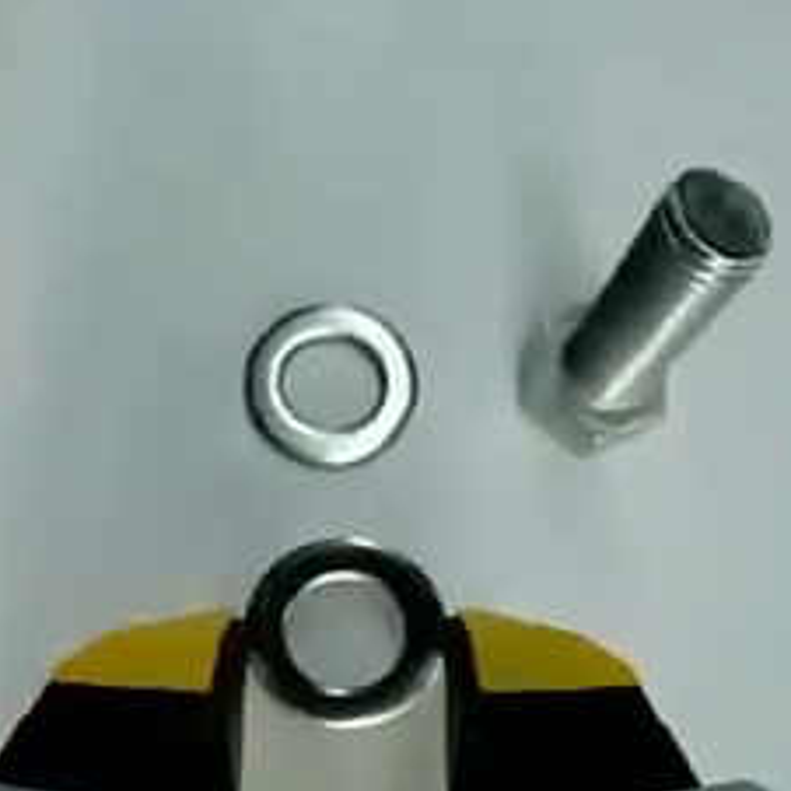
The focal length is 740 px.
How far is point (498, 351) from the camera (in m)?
0.162
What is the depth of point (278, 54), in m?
0.209
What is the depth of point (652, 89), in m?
0.206
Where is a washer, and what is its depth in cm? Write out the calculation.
Position in the image: (327, 327)
Edges: (246, 386), (414, 386)
Size in the image = 414 - 246 = 168 px
Real size ≈ 3.6 cm
Depth = focal length * real size / size in the image = 740 * 3.6 / 168 = 15.9 cm
